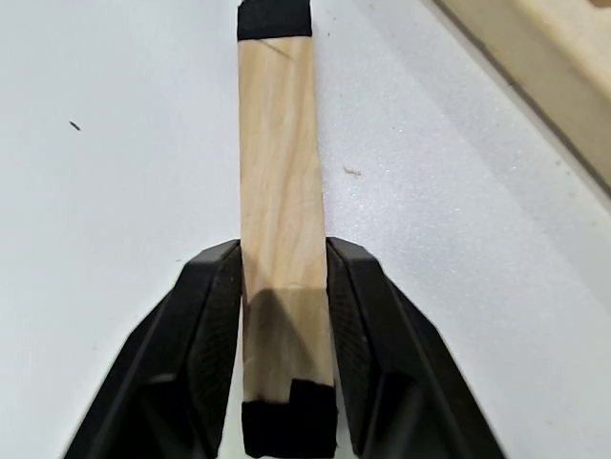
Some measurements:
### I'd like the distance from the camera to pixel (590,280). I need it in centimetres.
9 centimetres

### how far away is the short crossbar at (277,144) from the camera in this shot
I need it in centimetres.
9 centimetres

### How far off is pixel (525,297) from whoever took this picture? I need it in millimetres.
90 millimetres

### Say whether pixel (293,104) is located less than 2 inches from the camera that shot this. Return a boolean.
False

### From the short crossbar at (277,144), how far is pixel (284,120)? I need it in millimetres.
8 millimetres

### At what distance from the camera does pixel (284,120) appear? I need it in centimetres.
9 centimetres

